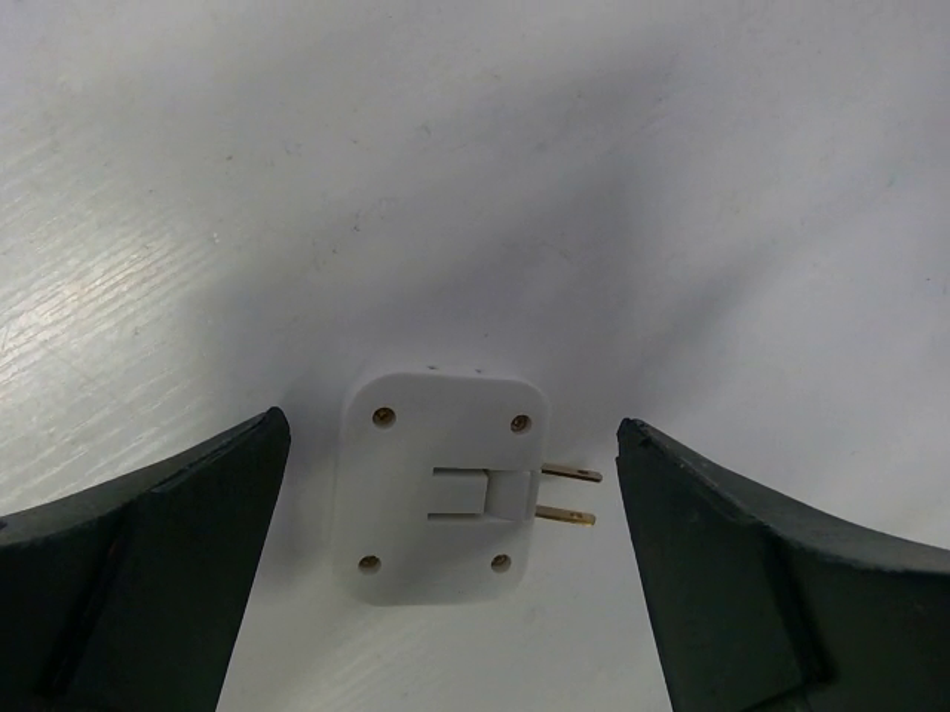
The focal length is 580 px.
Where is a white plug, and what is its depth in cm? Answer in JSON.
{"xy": [440, 466], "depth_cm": 14.7}
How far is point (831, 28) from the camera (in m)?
0.164
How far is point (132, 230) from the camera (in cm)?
13.2
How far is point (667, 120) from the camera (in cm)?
15.8
